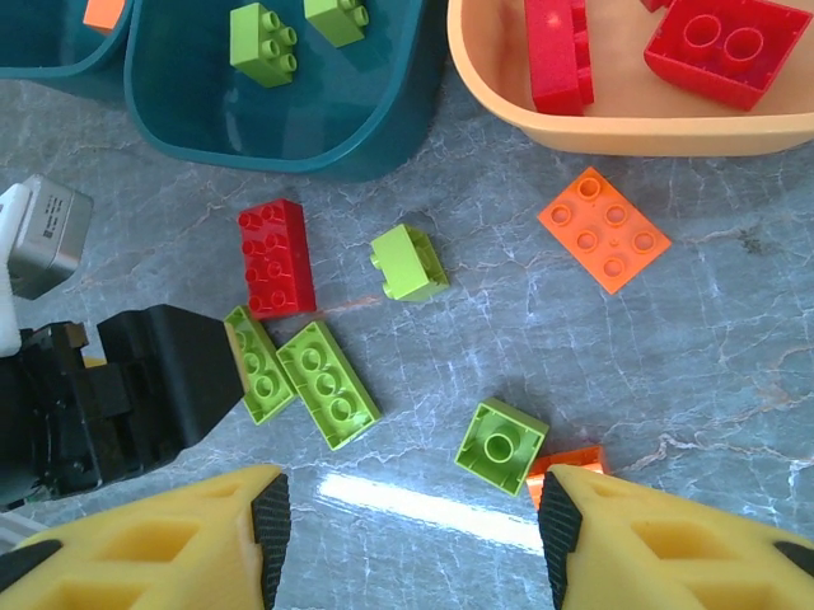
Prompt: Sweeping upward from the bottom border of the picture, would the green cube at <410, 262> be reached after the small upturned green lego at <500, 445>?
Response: yes

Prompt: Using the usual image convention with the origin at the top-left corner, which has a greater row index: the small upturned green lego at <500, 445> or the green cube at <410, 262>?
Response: the small upturned green lego

